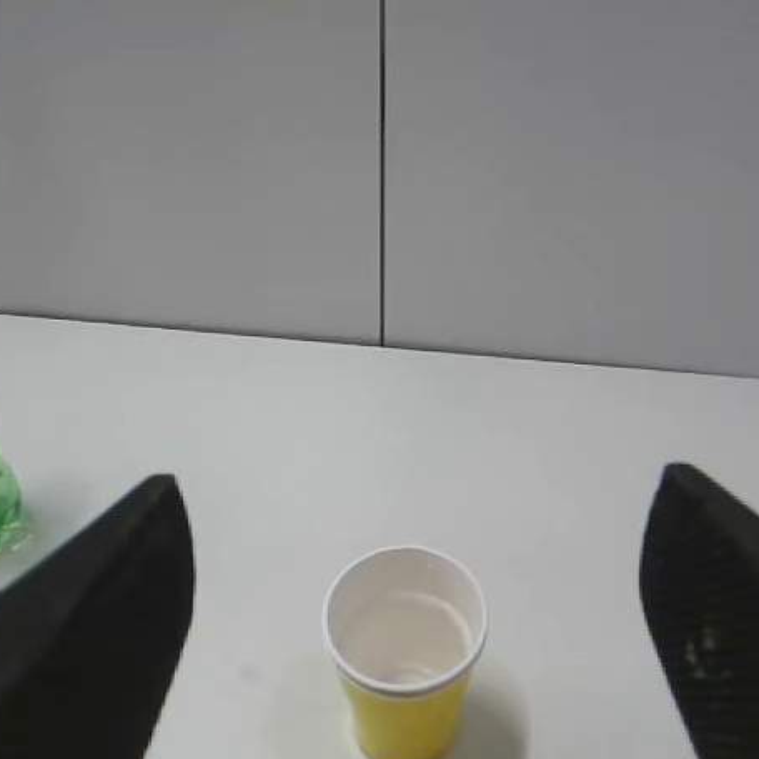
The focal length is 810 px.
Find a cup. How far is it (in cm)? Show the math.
Position in the image: (403, 666)
Edges: (382, 550), (446, 753)
Size in pixels = sqrt((446 - 382)^2 + (753 - 550)^2) = 213 px
Actual size: about 9.6 cm
Distance = focal length * actual size / size in pixels = 810 * 9.6 / 213 = 36.5 cm
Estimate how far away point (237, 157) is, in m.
0.561
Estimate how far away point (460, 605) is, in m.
0.365
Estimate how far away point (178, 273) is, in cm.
62.6
